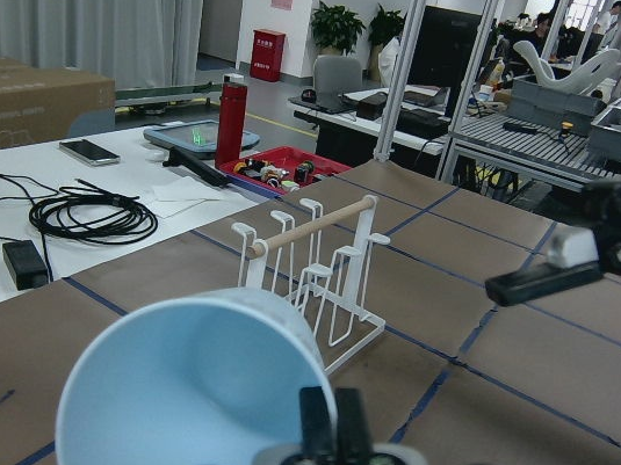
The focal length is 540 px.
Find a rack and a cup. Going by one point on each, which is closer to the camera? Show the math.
Rack: at (341, 321), depth ≈ 74.1 cm
Cup: at (189, 383), depth ≈ 21.1 cm
Depths: 21.1 < 74.1
Closer to the camera: cup
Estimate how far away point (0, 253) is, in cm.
89.8
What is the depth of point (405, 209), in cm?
116.8
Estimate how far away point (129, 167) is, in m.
1.326
